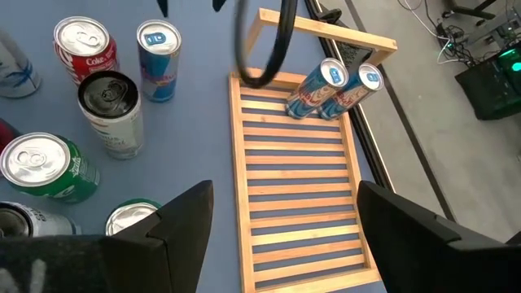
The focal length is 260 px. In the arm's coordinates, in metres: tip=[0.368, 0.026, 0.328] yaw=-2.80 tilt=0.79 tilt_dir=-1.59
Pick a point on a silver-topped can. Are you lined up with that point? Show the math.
Silver-topped can: at (136, 208)
Where the gripper would land if it went straight down: (198, 233)
Gap right in the picture: about -0.078 m
Gap up in the picture: about 0.016 m
Picture right, in the arm's axes = (cos(yaw), sin(yaw)) = (cos(-2.80), sin(-2.80)) = (-0.942, -0.335)
Picture up, in the arm's axes = (-sin(yaw), cos(yaw)) = (0.335, -0.942)
Move = gap right * picture right + gap up * picture up = -0.078 * (-0.942, -0.335) + 0.016 * (0.335, -0.942) = (0.079, 0.011) m
New position = tip + move = (0.368, 0.026) + (0.079, 0.011) = (0.447, 0.037) m
Distance to move = sqrt(0.079^2 + 0.011^2) = 0.080 m
Lined up (within 0.02 m)? 0.080 >= 0.02, so no
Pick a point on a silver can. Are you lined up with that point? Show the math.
Silver can: at (109, 98)
Where the gripper would land if it went straight down: (198, 233)
Gap right in the picture: about -0.118 m
Gap up in the picture: about 0.119 m
Picture right, in the arm's axes = (cos(yaw), sin(yaw)) = (cos(-2.80), sin(-2.80)) = (-0.942, -0.335)
Picture up, in the arm's axes = (-sin(yaw), cos(yaw)) = (0.335, -0.942)
Move = gap right * picture right + gap up * picture up = -0.118 * (-0.942, -0.335) + 0.119 * (0.335, -0.942) = (0.151, -0.073) m
New position = tip + move = (0.368, 0.026) + (0.151, -0.073) = (0.519, -0.047) m
Distance to move = sqrt(0.151^2 + (-0.073)^2) = 0.168 m
Lined up (within 0.02 m)? 0.168 >= 0.02, so no
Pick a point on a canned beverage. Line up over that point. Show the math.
Canned beverage: at (158, 33)
Where the gripper would land if it went straight down: (198, 233)
Gap right in the picture: about -0.088 m
Gap up in the picture: about 0.235 m
Picture right, in the arm's axes = (cos(yaw), sin(yaw)) = (cos(-2.80), sin(-2.80)) = (-0.942, -0.335)
Picture up, in the arm's axes = (-sin(yaw), cos(yaw)) = (0.335, -0.942)
Move = gap right * picture right + gap up * picture up = -0.088 * (-0.942, -0.335) + 0.235 * (0.335, -0.942) = (0.162, -0.192) m
New position = tip + move = (0.368, 0.026) + (0.162, -0.192) = (0.530, -0.166) m
Distance to move = sqrt(0.162^2 + (-0.192)^2) = 0.251 m
Already lined up (within 0.02 m)? 0.251 >= 0.02, so no
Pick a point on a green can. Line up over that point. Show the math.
Green can: at (45, 168)
Where the gripper would land if it went straight down: (198, 233)
Gap right in the picture: about -0.163 m
Gap up in the picture: about 0.048 m
Picture right, in the arm's axes = (cos(yaw), sin(yaw)) = (cos(-2.80), sin(-2.80)) = (-0.942, -0.335)
Picture up, in the arm's axes = (-sin(yaw), cos(yaw)) = (0.335, -0.942)
Move = gap right * picture right + gap up * picture up = -0.163 * (-0.942, -0.335) + 0.048 * (0.335, -0.942) = (0.170, 0.009) m
New position = tip + move = (0.368, 0.026) + (0.170, 0.009) = (0.538, 0.035) m
Distance to move = sqrt(0.170^2 + 0.009^2) = 0.170 m
Already lined up (within 0.02 m)? 0.170 >= 0.02, so no
